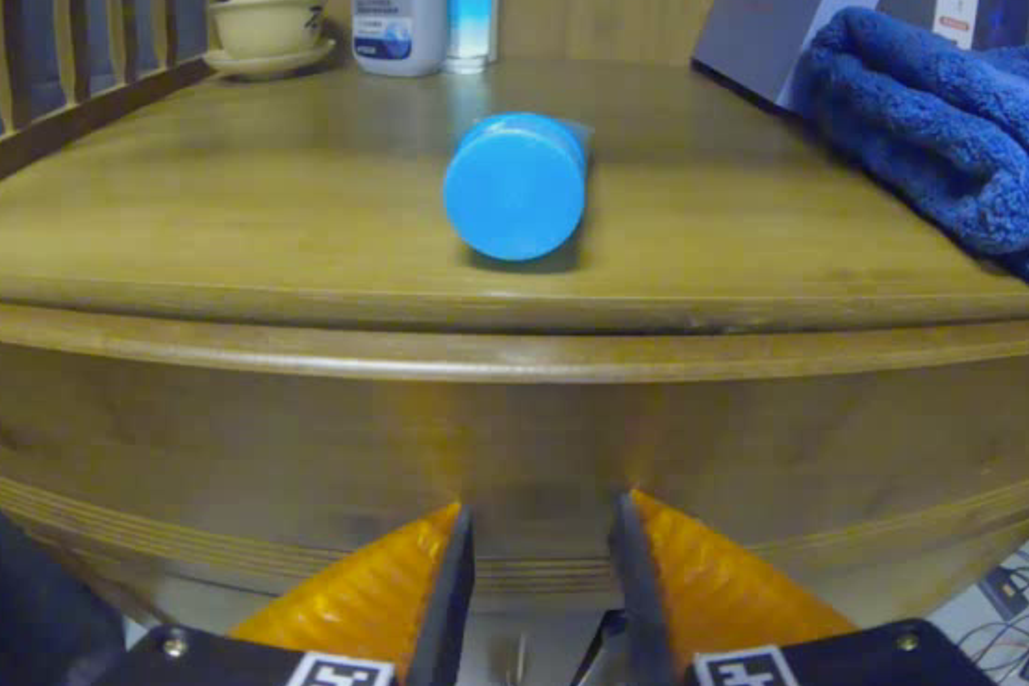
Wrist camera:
### Nudging the saucer seen at <269, 63> so it sits further from the image's vertical centre line means moving it which way, left or right?
left

### Is the blue towel seen at <1018, 141> closer to the image's left edge than to its right edge?
no

